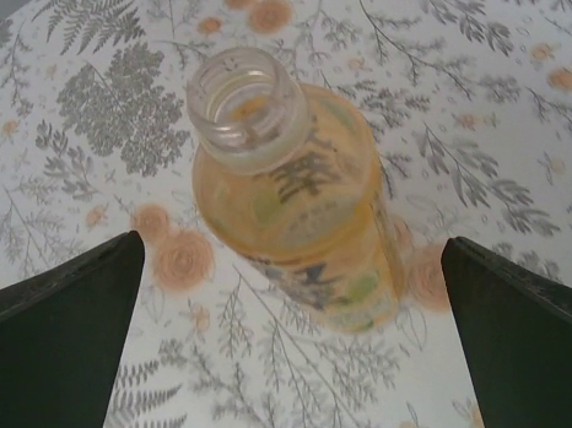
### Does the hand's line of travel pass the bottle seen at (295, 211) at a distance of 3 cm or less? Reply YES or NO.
YES

